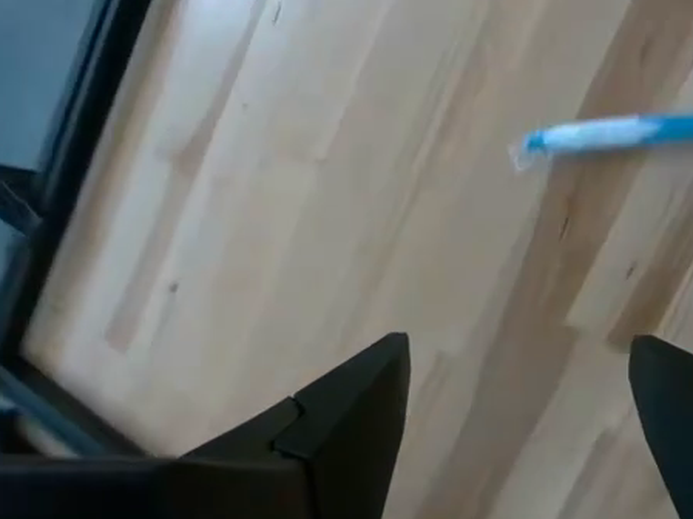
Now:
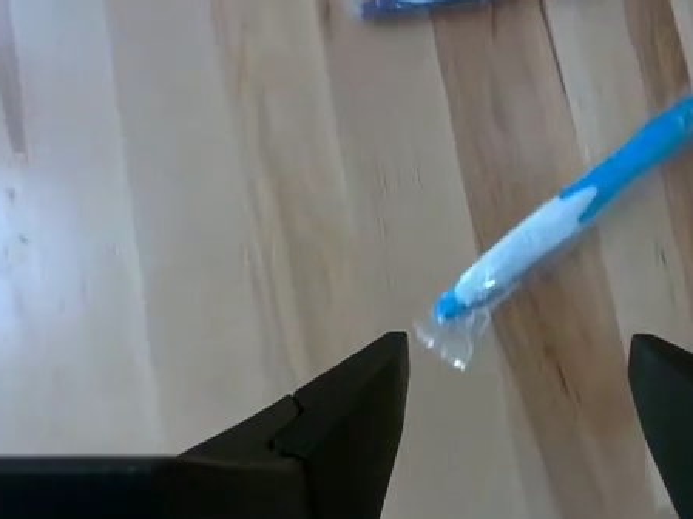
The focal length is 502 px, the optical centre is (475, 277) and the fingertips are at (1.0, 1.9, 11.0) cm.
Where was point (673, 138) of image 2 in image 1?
out of view
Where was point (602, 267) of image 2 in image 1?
[634, 178]
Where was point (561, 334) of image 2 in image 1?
[583, 197]
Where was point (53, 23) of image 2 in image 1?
out of view
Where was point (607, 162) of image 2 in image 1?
[682, 118]
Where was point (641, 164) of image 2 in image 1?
out of view
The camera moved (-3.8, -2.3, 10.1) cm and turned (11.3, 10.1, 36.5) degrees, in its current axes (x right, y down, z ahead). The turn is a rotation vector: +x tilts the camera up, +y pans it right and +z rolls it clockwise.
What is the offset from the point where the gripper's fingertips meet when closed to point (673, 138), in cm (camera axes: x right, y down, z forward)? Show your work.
Match in image 1: out of view, so can't triangulate
Depth ≈ 17.2 cm
Right of the camera = (x - centre x) * depth / focal length = (673 - 475) * 17.2 / 502 = 6.8 cm
Down from the camera = (y - centre y) * depth / focal length = (138 - 277) * 17.2 / 502 = -4.8 cm
From the fingertips = (right, down, depth) - fingertips = (6.8, -4.8, 17.2) - (1.0, 1.9, 11.0) = (5.8, -6.7, 6.2) cm
Would the fingertips close on that exact spot? no
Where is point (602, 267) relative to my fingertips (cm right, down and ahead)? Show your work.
Match in image 1: (634, 178)
Lens distortion: small
Without the rotation = (634, 178) rotated by (-11.3, -10.1, -36.5) degrees = (489, 230)
Disparity in x = 489 - 602 = -113 px
Pixels from centre = 489 - 475 = 14 px
Depth = (focal length * move right - pixels from centre * move ahead) / disparity = (502 * (-3.8) - 14 * 10.1) / (-113) = (-1907.6 - 141.4) / (-113) = -2049 / (-113) = 18.1 cm
Right of the camera = (x - centre x) * depth / focal length = (602 - 475) * 18.1 / 502 = 4.6 cm
Down from the camera = (y - centre y) * depth / focal length = (267 - 277) * 18.1 / 502 = -0.4 cm
From the fingertips = (right, down, depth) - fingertips = (4.6, -0.4, 18.1) - (1.0, 1.9, 11.0) = (3.6, -2.3, 7.1) cm
Would the fingertips close on that exact spot? no
